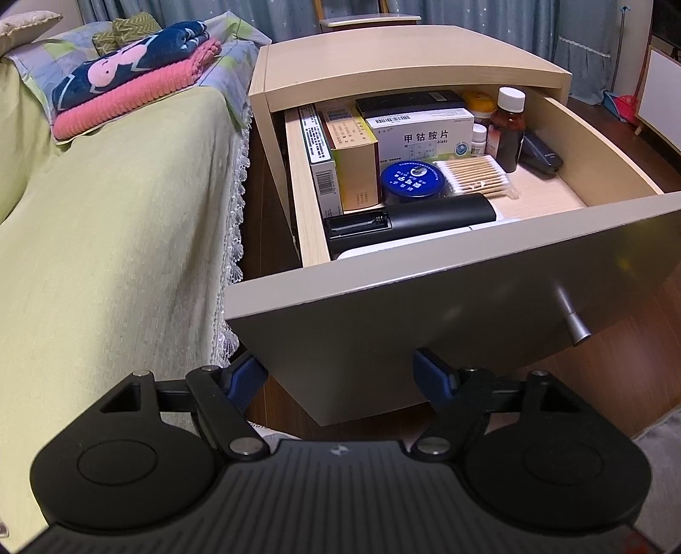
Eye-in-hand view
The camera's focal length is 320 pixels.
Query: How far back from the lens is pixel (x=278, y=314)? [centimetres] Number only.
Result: 9.0
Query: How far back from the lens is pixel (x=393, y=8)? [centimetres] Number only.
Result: 118.0
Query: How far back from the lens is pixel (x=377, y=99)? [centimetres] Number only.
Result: 29.3
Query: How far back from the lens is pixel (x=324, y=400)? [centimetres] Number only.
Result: 14.9
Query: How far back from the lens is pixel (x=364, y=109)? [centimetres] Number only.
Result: 28.1
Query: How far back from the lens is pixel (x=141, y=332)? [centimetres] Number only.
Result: 26.2
